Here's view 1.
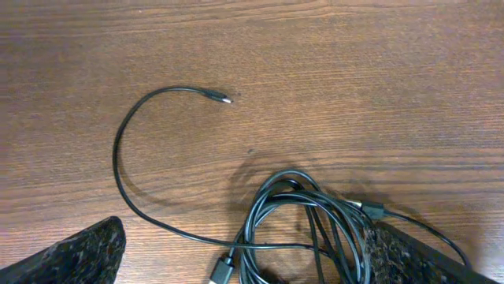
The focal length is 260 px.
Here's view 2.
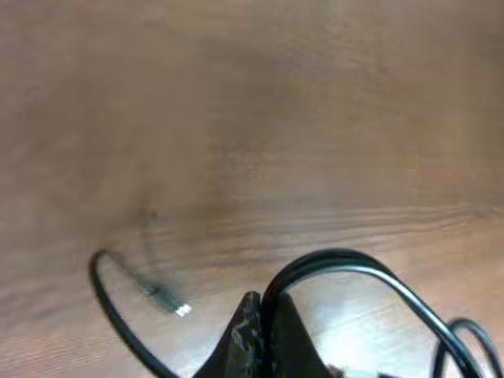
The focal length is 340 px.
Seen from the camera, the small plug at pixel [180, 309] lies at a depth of 9 in.
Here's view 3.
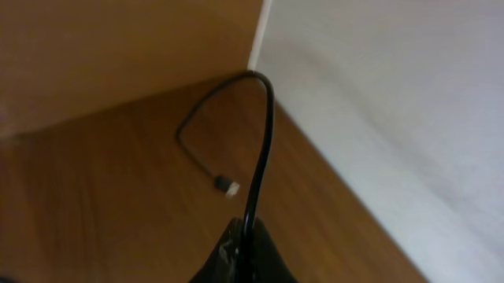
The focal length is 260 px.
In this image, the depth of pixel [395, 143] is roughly 15 in.
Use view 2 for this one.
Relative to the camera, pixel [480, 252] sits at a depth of 18 in.
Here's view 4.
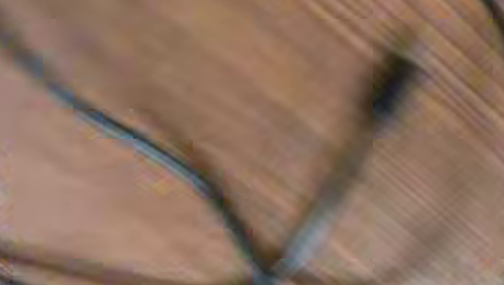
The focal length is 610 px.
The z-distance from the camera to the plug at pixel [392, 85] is 6 in.
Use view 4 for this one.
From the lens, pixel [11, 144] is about 7 in away.
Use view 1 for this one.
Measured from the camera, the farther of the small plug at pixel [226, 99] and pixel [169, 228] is the small plug at pixel [226, 99].
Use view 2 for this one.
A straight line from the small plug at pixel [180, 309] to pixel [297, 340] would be 7 in long.
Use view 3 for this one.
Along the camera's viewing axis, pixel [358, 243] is 16 in out.
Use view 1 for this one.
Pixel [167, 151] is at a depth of 9 in.
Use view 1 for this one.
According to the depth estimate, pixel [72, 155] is 9 in from the camera.
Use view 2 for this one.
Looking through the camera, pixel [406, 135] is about 14 in away.
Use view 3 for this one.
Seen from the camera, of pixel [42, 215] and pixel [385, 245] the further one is pixel [385, 245].
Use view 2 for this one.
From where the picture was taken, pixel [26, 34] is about 7 in away.
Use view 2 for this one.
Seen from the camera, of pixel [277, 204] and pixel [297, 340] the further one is pixel [277, 204].
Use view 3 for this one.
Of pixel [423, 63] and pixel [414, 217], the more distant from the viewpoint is pixel [414, 217].
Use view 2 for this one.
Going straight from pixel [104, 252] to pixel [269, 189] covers 5 in.
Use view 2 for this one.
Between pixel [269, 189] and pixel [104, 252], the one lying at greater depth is pixel [269, 189].
